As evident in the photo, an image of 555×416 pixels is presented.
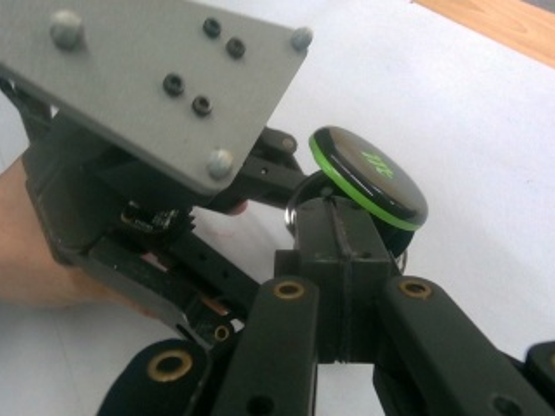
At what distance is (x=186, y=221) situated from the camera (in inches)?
4.46

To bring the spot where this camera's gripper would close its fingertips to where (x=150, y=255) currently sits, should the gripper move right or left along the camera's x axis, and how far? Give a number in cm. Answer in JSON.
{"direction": "left", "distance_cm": 4.8}

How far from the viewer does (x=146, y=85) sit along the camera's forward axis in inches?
2.48

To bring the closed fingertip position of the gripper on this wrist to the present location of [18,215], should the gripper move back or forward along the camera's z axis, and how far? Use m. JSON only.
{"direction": "forward", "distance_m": 0.028}

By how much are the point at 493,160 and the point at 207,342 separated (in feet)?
0.744

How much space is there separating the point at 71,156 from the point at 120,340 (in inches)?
6.20

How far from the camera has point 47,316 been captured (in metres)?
0.233

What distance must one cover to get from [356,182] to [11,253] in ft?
0.416

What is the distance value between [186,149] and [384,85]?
27.1 centimetres

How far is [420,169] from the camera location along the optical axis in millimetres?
250

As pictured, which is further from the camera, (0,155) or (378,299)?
(0,155)

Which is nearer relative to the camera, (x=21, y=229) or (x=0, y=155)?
(x=21, y=229)

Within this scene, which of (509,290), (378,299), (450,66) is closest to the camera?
(378,299)

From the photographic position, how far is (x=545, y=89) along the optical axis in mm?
270

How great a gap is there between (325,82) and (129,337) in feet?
0.778

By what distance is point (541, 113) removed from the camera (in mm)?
258

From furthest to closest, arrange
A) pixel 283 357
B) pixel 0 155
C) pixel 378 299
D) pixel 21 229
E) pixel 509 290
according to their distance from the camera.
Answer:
pixel 0 155
pixel 509 290
pixel 21 229
pixel 378 299
pixel 283 357

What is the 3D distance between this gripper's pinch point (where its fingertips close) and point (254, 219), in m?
0.140

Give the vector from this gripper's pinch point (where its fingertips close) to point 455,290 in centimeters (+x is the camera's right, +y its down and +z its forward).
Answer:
(8.3, 3.9, 9.0)

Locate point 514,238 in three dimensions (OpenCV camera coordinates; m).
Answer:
(0.138, 0.018, 0.212)

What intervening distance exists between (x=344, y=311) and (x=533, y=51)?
0.355 metres

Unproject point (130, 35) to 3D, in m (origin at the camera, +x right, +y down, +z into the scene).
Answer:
(-0.024, -0.029, 0.064)

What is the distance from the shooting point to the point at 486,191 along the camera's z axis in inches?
9.14

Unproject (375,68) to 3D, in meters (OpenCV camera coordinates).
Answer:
(0.082, -0.117, 0.312)

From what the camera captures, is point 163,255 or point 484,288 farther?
point 484,288

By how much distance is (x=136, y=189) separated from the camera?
0.276ft

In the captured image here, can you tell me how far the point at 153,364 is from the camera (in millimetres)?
68
